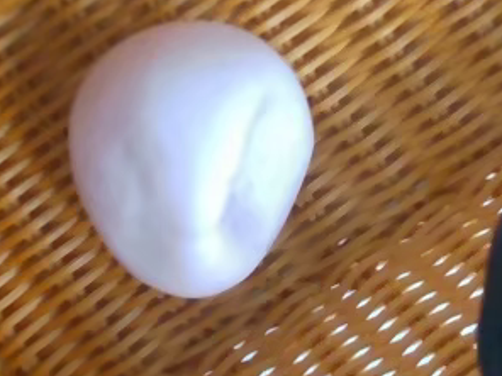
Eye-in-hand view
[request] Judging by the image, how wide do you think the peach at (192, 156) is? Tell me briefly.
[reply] That'd be about 6.1 centimetres.
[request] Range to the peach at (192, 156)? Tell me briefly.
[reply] Close to 23.8 centimetres.
